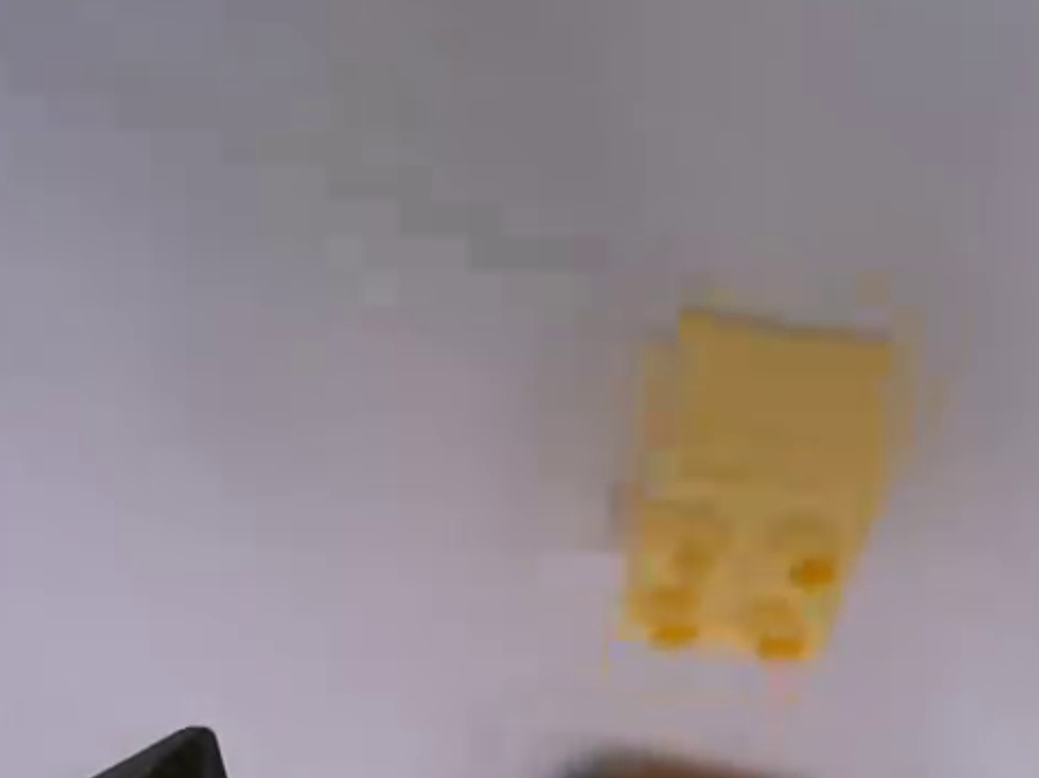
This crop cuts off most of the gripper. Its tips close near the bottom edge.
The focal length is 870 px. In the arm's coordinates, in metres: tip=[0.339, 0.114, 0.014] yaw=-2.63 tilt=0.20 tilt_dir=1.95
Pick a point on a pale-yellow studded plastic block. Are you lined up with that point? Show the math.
Pale-yellow studded plastic block: pixel (759, 481)
Going straight down, the gripper lands at: (659, 555)
Error right in the picture ≈ 0.013 m
Error up in the picture ≈ 0.010 m
Picture right, in the arm's axes = (cos(yaw), sin(yaw)) = (cos(-2.63), sin(-2.63)) = (-0.872, -0.490)
Picture up, in the arm's axes = (-sin(yaw), cos(yaw)) = (0.490, -0.872)
Move = error right * picture right + error up * picture up = 0.013 * (-0.872, -0.490) + 0.010 * (0.490, -0.872) = (-0.006, -0.015) m
Goal = tip + move = (0.339, 0.114) + (-0.006, -0.015) = (0.333, 0.099) m
Length of the move = sqrt((-0.006)^2 + (-0.015)^2) = 0.016 m
Lined up (within 0.02 m)? 0.016 < 0.02, so yes
